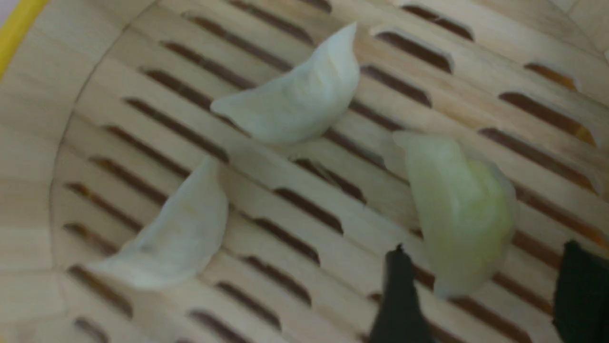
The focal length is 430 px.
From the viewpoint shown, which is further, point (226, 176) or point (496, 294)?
point (226, 176)

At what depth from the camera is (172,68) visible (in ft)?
0.60

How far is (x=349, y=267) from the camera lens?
0.16m

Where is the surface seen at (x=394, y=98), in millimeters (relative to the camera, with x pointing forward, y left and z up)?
(167, -35, 30)

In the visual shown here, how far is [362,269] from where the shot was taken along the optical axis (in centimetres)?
15.8

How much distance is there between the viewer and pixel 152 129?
0.18m

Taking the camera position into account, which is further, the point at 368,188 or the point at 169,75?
the point at 169,75

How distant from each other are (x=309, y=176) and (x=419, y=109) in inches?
1.93

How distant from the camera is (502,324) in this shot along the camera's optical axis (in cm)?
14.9

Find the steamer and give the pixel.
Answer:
[33, 124]

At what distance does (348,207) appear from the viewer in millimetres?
163

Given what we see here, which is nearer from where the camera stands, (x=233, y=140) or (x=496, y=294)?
(x=496, y=294)

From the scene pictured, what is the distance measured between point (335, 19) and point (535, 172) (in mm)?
95

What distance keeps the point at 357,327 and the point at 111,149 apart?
0.12 meters

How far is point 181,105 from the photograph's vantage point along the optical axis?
17.9 centimetres

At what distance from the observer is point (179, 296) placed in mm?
168

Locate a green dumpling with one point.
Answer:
[456,218]

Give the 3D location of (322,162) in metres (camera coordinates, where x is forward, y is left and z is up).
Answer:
(0.167, -0.007, 0.005)

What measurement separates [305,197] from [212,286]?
4.9 centimetres
